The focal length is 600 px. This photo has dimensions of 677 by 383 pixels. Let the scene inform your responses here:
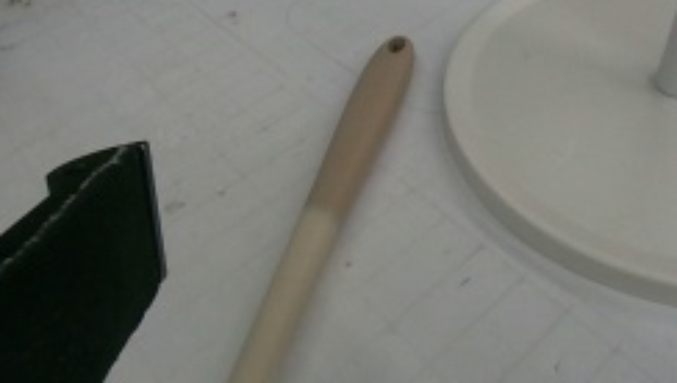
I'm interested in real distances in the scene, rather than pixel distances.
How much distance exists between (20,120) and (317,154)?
165 millimetres

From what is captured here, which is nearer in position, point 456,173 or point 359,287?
point 359,287

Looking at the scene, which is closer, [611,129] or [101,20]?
[611,129]

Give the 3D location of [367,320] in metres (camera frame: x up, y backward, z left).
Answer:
(-0.043, -0.209, -0.010)

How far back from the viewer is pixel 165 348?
21.5 centimetres

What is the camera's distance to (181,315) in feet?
0.73

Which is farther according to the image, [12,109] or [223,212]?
[12,109]

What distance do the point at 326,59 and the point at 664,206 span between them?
17.7 cm

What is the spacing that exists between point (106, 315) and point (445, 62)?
246mm

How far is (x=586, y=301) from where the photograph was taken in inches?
7.95

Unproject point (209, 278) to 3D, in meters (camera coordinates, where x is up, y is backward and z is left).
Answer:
(-0.032, -0.232, 0.048)

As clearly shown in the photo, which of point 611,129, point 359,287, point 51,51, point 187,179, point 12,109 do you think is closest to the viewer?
point 359,287

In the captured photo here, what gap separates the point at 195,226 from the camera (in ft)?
0.82

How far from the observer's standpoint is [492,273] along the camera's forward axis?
21.5 cm

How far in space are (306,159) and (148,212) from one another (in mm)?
178

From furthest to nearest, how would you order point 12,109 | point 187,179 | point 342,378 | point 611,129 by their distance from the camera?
point 12,109 → point 187,179 → point 611,129 → point 342,378

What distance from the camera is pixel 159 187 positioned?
270mm

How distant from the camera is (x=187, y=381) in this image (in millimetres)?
205

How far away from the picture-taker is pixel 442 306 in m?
0.21

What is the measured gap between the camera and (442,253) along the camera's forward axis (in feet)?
0.73

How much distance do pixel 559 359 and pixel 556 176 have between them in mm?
72

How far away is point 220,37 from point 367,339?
0.690 ft

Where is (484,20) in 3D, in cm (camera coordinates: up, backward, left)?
(8.9, -30.3, -7.6)
